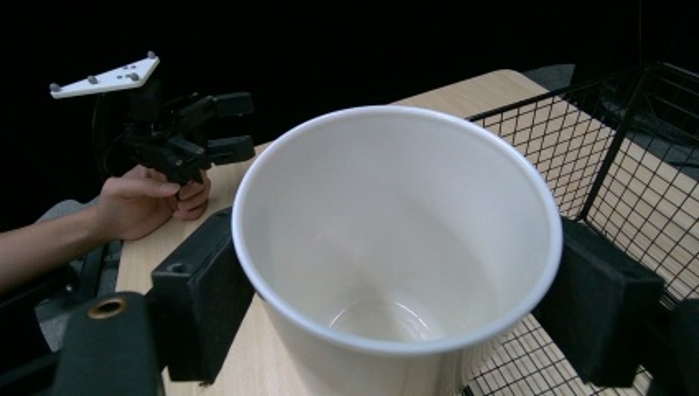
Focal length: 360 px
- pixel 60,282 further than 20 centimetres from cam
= Yes
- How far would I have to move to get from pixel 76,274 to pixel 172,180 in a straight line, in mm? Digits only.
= 1196
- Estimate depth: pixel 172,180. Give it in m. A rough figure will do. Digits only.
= 0.37
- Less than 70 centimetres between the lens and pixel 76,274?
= No
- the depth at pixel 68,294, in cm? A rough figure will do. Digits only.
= 119
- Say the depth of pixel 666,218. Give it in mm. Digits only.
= 337
